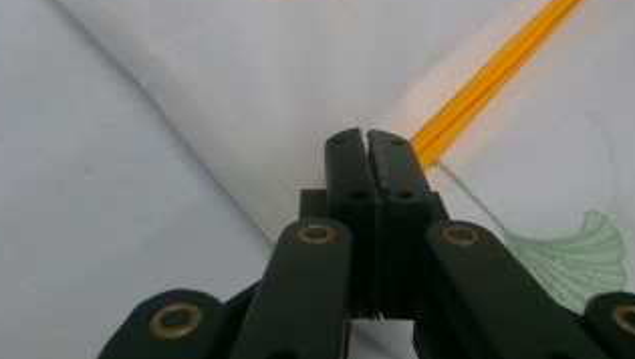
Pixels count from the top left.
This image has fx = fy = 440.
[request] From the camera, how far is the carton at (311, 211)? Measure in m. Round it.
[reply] Not in frame.
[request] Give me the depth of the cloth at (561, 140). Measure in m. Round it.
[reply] 0.15 m.
